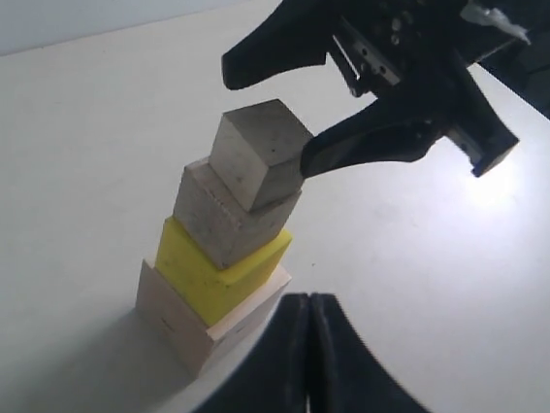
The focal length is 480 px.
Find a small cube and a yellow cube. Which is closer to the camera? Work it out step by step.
Small cube: pixel (262, 138), depth ~ 24.0 cm
Yellow cube: pixel (210, 289), depth ~ 30.0 cm
Comparison: 24.0 < 30.0
Closer: small cube
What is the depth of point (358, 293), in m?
0.481
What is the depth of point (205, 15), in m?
0.683
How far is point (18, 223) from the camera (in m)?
0.409
